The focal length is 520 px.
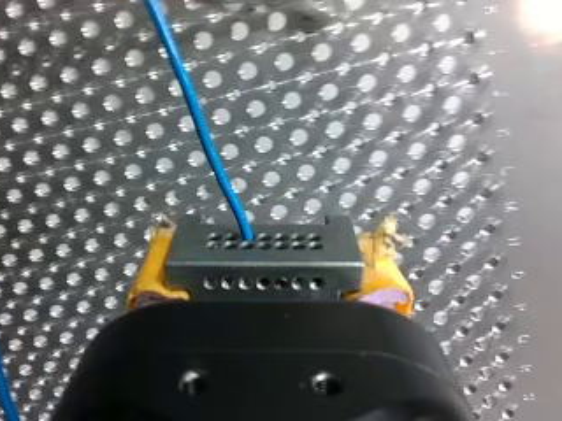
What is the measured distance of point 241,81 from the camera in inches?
11.20

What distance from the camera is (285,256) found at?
0.374 ft

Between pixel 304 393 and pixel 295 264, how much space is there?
0.140 feet

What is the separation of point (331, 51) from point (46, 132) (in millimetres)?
172

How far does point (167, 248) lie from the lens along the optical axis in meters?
0.124

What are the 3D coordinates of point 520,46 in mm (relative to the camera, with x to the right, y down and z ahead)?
(117, -80, 263)

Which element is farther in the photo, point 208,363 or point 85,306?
point 85,306

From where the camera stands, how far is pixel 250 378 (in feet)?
0.243

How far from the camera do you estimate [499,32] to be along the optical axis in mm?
262

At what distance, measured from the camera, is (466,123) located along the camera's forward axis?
0.276m

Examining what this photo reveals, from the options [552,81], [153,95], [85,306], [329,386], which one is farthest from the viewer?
[85,306]

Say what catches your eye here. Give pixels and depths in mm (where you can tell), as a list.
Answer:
- perforated table (23,176): 318 mm
- blue cable (199,113)
- dark connector (260,256): 114 mm

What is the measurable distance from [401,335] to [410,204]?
0.217 meters

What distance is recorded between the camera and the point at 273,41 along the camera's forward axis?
10.88 inches

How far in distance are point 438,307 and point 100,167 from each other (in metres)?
0.214

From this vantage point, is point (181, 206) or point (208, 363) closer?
point (208, 363)

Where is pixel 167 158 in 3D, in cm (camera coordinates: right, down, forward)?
(-6.6, -3.0, 30.3)

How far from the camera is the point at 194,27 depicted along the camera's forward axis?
280mm
